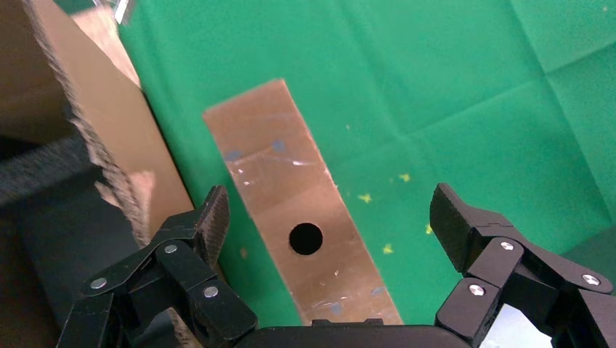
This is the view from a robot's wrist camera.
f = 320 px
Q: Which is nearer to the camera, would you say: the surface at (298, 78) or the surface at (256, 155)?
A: The surface at (256, 155).
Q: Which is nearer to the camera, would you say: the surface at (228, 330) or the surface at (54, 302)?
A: The surface at (228, 330).
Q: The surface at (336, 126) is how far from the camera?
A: Roughly 0.424 meters.
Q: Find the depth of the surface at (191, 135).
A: Roughly 0.389 meters.
